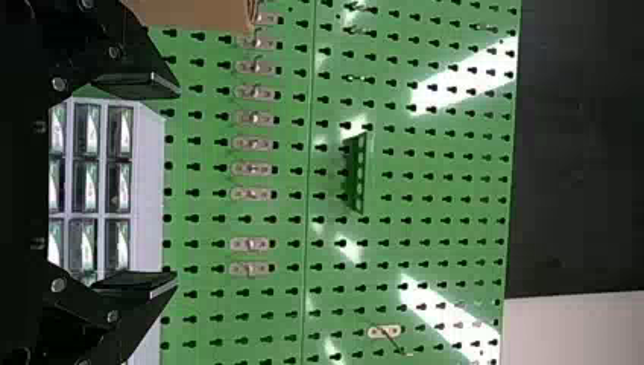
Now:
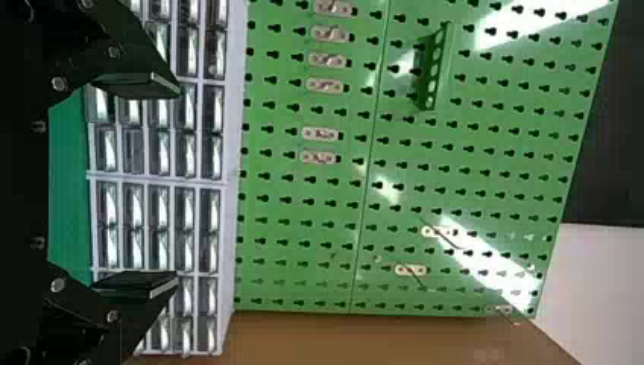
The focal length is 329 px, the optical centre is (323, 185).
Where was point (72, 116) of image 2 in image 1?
out of view
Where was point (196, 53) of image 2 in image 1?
[95, 188]
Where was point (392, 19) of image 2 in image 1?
[315, 124]
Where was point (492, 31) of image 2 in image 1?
[412, 130]
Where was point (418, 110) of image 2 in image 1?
[350, 210]
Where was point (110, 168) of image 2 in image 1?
out of view
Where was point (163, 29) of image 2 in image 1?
[54, 166]
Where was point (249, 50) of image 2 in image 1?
[168, 164]
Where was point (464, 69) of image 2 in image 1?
[390, 166]
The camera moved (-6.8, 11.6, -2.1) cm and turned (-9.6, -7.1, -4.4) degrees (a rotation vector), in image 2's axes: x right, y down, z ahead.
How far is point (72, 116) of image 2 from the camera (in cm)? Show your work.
Same point in image 1: out of view, so can't triangulate
Estimated depth ≈ 52.8 cm
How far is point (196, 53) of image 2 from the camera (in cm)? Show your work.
Same point in image 1: (95, 188)
Lens distortion: small
With the camera's turn undone = (95, 188) rotated by (9.6, 7.1, 4.4) degrees = (150, 119)
Shift in y = 119 - 53 = 66 px
Pixels from centre = 119 - 185 = -66 px
Depth = (focal length × move down - pixels from centre × move ahead) / shift = (329 × 11.6 - (-66) × (-2.1)) / 66 = (3816.4 - 138.6) / 66 = 3677.8 / 66 = 55.7 cm
